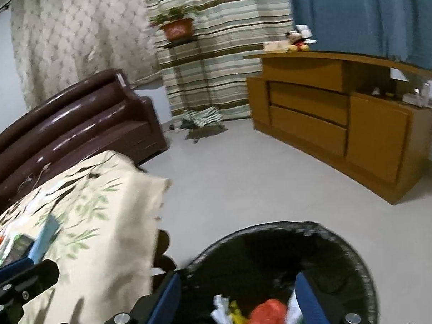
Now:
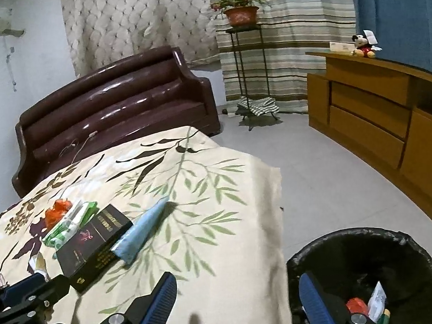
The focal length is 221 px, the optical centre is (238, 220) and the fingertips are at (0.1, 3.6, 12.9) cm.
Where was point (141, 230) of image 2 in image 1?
[34, 254]
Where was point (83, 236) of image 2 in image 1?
[6, 262]
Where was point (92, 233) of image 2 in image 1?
[11, 259]
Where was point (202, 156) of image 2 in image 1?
[98, 180]
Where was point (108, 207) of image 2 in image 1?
[22, 237]
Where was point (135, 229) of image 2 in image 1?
[31, 253]
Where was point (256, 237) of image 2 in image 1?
[106, 248]
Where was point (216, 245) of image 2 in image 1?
[75, 259]
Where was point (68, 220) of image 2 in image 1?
[1, 252]
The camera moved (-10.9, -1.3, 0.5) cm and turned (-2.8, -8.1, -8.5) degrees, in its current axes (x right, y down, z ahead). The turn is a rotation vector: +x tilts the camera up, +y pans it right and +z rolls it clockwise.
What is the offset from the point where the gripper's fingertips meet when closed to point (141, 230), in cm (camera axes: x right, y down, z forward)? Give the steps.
Match in image 1: (34, 254)
Lens distortion: too large to triangulate
Estimated depth ≈ 19.5 cm
Right of the camera ≈ -9.2 cm
Down from the camera ≈ 1.0 cm
From the fingertips = (right, down, depth) - fingertips = (-9.2, 1.0, 19.5) - (0.1, 3.6, 12.9) = (-9.3, -2.6, 6.6) cm
Between the fingers? no
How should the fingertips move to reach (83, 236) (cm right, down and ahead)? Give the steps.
Match in image 1: (6, 262)
Lens distortion: too large to triangulate
Estimated depth ≈ 18.2 cm
Right of the camera ≈ -15.6 cm
Down from the camera ≈ 1.6 cm
From the fingertips = (right, down, depth) - fingertips = (-15.6, 1.6, 18.2) - (0.1, 3.6, 12.9) = (-15.7, -2.0, 5.3) cm
Between the fingers? no
